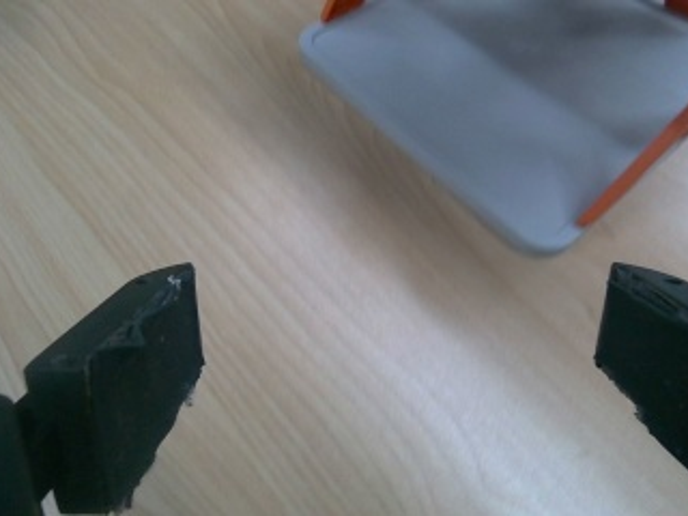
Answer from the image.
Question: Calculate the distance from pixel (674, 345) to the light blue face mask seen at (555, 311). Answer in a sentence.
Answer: This image doesn't seem to have a light blue face mask in it.

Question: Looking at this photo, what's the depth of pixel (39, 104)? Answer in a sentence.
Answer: Pixel (39, 104) is at a depth of 12.9 in.

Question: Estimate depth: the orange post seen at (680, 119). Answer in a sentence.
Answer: Looking through the camera, the orange post seen at (680, 119) is about 8.8 in away.

